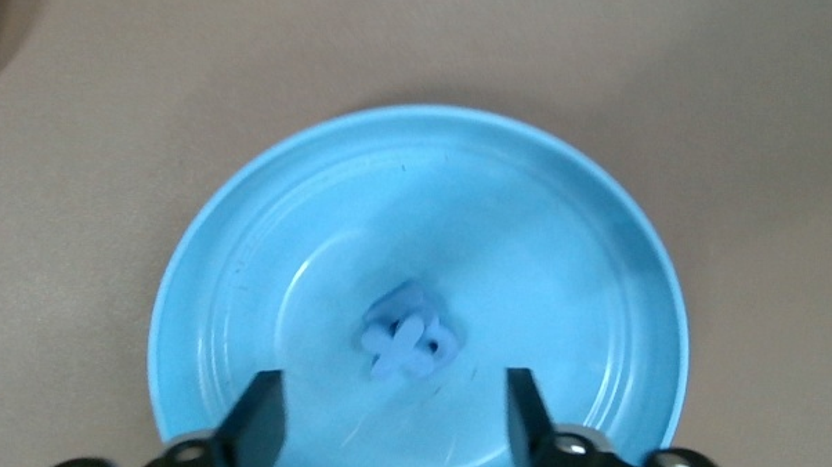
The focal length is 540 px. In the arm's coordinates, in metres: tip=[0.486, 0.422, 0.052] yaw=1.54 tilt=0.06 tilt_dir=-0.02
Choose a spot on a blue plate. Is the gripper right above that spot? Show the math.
Blue plate: pixel (546, 272)
Spot straight below the gripper: (399, 332)
Offset right in the picture: about 0.057 m
Offset up in the picture: about 0.020 m
Picture right, in the arm's axes = (cos(yaw), sin(yaw)) = (cos(1.54), sin(1.54)) = (0.031, 1.000)
Picture up, in the arm's axes = (-sin(yaw), cos(yaw)) = (-1.000, 0.031)
Move = offset right * picture right + offset up * picture up = 0.057 * (0.031, 1.000) + 0.020 * (-1.000, 0.031) = (-0.018, 0.058) m
New position = tip + move = (0.486, 0.422) + (-0.018, 0.058) = (0.468, 0.480) m
Length of the move = sqrt((-0.018)^2 + 0.058^2) = 0.061 m
Lined up (within 0.02 m)? 0.061 >= 0.02, so no
